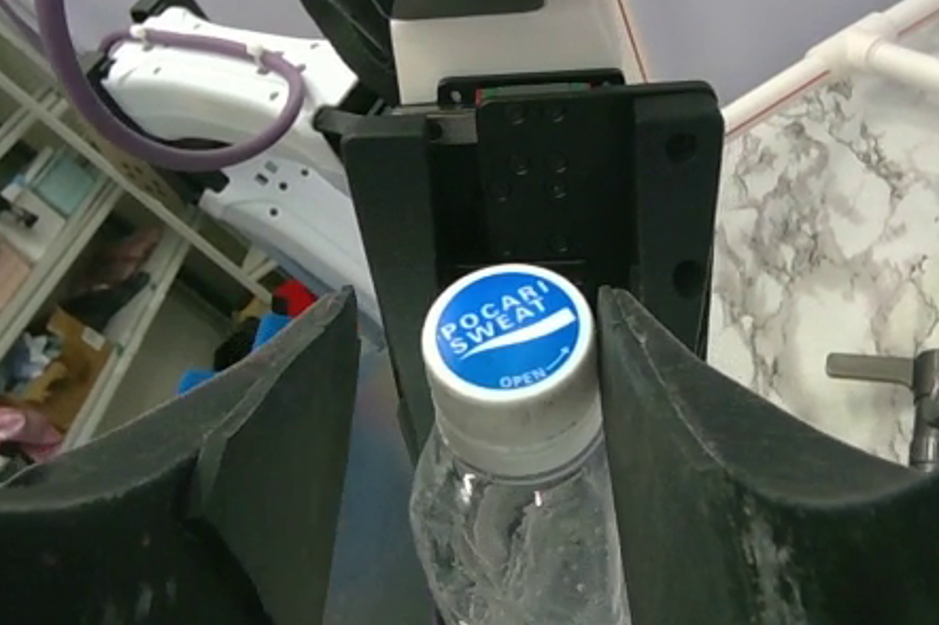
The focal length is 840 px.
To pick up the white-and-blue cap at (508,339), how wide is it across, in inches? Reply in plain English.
The white-and-blue cap at (508,339) is approximately 1.0in in width.
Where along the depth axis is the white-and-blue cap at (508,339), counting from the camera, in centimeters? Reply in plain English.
Measured from the camera, the white-and-blue cap at (508,339) is 13.6cm away.
